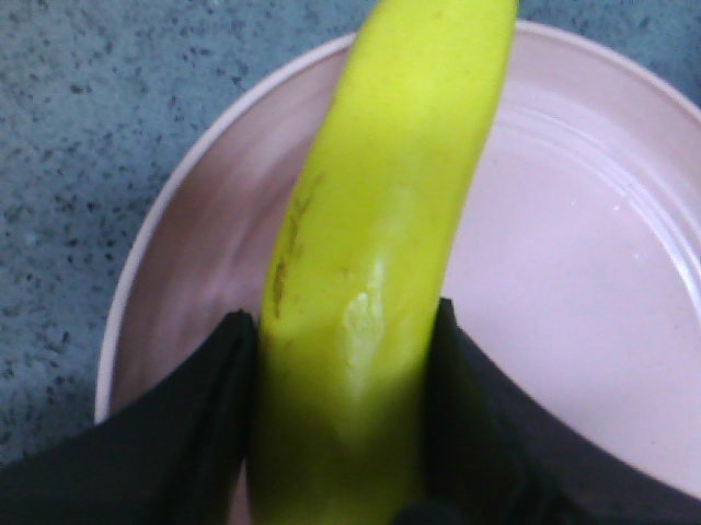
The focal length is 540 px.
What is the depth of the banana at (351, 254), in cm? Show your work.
Real span ≈ 3.5 cm
Edge pixels: (277, 240), (442, 273)
Apparent span = √((442 - 277)² + (273 - 240)²) = 168 px
Distance = focal length · real span / apparent span = 540 · 3.5 / 168 = 11.2 cm
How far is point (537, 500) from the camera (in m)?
0.07
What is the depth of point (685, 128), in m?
0.16
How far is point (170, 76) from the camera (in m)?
0.16
